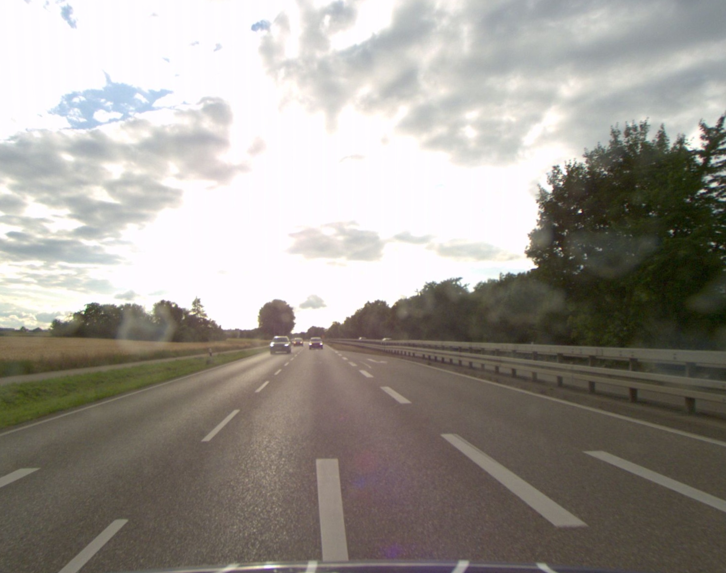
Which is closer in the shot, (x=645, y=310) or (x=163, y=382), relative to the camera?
(x=163, y=382)

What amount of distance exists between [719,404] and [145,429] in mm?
9189

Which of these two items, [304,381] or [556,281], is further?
[556,281]

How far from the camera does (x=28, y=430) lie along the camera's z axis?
7.66 m

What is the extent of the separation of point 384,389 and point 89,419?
780 centimetres

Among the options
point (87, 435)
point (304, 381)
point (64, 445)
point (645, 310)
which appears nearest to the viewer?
point (64, 445)

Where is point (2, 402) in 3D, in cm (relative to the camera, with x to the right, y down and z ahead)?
(-1137, 363, 1252)

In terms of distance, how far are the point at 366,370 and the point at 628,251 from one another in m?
14.6

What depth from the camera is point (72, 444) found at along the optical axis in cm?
649

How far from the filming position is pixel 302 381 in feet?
51.6

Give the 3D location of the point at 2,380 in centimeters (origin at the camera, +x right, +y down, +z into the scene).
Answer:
(-1586, 408, 1755)

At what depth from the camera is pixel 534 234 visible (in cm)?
3068

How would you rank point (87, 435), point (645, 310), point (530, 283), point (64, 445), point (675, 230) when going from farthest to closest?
point (530, 283)
point (645, 310)
point (675, 230)
point (87, 435)
point (64, 445)

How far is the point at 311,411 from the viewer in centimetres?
942

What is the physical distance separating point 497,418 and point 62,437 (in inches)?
314

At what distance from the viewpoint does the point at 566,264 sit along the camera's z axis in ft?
91.5

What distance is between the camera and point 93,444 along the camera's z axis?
6.57 m

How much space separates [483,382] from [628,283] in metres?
13.4

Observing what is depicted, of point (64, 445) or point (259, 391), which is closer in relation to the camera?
point (64, 445)

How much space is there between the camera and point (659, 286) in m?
24.0

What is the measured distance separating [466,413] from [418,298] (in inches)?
2355

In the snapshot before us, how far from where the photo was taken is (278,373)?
63.4 feet

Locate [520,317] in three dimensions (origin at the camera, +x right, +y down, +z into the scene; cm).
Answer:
(2103, 470, 6392)
